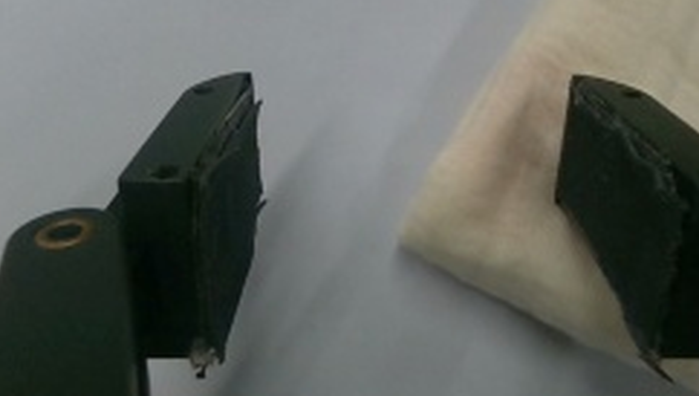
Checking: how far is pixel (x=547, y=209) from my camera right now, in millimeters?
109 millimeters
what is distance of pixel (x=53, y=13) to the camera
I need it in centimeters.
14.3 centimeters
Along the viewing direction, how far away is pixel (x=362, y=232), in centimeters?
12.2 centimeters
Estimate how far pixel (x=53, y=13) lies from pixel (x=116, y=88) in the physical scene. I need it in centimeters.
2.8 centimeters
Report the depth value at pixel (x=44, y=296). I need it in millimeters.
64 millimeters
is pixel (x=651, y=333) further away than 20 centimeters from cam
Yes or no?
no
